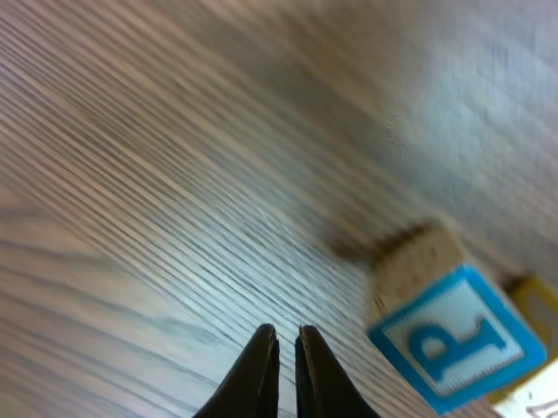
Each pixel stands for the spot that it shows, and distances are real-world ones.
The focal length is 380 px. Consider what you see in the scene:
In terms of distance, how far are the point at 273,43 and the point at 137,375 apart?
0.434 ft

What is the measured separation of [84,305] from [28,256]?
2.9 centimetres

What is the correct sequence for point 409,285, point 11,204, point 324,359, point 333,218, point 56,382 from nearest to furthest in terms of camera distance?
point 324,359
point 409,285
point 333,218
point 11,204
point 56,382

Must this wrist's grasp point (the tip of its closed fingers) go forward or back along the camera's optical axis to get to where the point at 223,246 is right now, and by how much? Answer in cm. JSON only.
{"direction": "forward", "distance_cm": 3.0}

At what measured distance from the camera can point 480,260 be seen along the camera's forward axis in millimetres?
108

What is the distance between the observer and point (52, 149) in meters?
0.130

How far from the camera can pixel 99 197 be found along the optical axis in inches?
5.16

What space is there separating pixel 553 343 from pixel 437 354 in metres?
0.027

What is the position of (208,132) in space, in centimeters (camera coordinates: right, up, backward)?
(-2.1, 2.3, -11.6)

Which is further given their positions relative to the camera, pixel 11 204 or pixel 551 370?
pixel 11 204

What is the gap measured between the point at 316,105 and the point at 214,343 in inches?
3.56

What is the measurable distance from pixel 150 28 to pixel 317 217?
0.075 m

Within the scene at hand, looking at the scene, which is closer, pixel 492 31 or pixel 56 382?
pixel 492 31

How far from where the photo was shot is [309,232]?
11.7 cm

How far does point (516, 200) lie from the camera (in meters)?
0.102

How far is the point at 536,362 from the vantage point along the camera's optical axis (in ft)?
0.265

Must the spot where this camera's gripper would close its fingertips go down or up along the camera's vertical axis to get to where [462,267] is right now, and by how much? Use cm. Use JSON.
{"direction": "up", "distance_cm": 2.1}

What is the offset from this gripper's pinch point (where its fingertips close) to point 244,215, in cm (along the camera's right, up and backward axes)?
(-1.2, 3.2, -2.5)

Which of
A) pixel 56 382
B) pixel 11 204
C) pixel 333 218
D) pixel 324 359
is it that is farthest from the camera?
pixel 56 382

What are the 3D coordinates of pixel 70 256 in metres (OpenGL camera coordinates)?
(-0.077, -0.017, -0.141)

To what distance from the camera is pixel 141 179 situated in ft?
0.411

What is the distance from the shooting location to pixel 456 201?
0.105m

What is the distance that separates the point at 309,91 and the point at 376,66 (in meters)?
0.019

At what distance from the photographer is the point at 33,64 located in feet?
0.402

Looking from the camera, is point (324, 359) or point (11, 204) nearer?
point (324, 359)

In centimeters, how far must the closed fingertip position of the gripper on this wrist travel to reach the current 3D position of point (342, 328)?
3.5

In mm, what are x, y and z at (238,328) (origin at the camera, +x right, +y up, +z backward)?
(-14, -42, -133)
